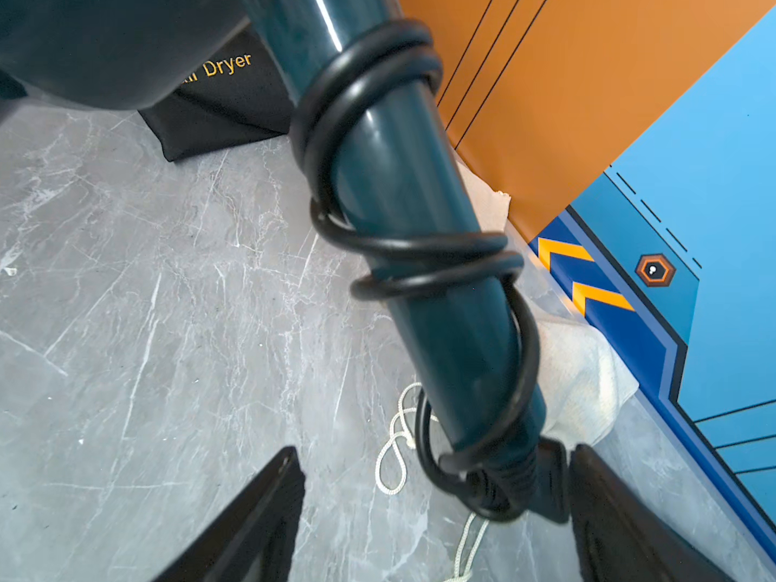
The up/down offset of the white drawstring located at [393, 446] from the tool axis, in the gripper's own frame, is 20.0 cm down.
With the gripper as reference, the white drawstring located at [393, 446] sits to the left.
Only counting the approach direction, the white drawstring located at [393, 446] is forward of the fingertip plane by 16.0 cm.
